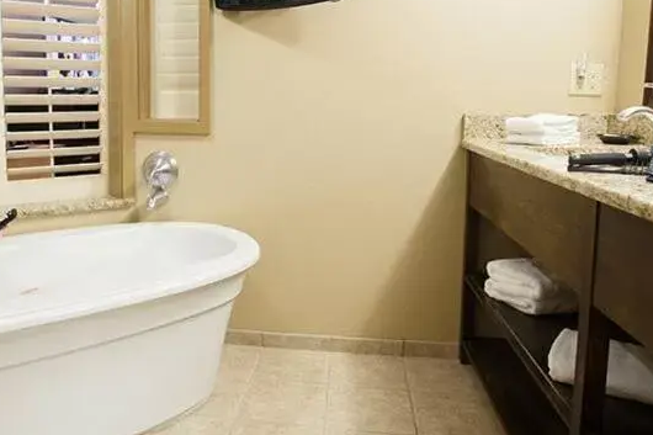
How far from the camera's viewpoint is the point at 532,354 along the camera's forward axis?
1485mm

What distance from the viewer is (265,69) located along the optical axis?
2137 millimetres

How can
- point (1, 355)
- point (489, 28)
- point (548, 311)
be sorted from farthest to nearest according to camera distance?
1. point (489, 28)
2. point (548, 311)
3. point (1, 355)

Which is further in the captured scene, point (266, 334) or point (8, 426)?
point (266, 334)

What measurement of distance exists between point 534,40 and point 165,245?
68.3 inches

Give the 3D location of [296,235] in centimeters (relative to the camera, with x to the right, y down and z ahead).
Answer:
(-16, 7, 230)

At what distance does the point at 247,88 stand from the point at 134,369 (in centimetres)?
124

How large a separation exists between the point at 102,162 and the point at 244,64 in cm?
80

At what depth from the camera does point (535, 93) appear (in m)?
2.17

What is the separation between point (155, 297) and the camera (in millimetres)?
1468

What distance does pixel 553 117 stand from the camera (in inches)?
75.7

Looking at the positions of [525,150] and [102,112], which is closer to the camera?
[525,150]

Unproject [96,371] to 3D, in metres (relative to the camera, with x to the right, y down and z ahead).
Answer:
(-0.70, 0.46, 1.46)

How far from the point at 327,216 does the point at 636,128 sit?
1.21m

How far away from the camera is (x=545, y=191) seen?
4.49 feet

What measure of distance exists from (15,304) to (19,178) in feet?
2.92

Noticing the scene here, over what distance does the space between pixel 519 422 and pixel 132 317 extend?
1239 mm

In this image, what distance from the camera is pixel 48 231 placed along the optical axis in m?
1.98

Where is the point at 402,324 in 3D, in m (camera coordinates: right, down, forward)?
(0.31, 0.46, 2.38)

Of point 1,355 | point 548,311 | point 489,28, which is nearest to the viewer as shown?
point 1,355

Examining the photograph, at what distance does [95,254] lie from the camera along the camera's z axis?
1975 millimetres

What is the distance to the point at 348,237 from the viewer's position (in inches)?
90.6

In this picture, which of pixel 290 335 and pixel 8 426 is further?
pixel 290 335
